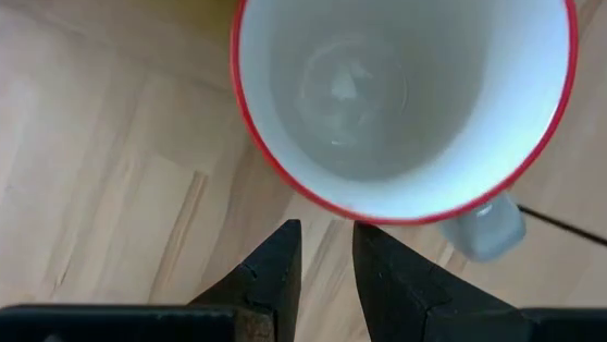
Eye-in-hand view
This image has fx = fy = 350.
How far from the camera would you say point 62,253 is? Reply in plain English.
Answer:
About 25.1 cm.
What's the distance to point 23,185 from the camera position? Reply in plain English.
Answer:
Looks like 24.5 cm.
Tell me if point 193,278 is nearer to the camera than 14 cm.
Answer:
No.
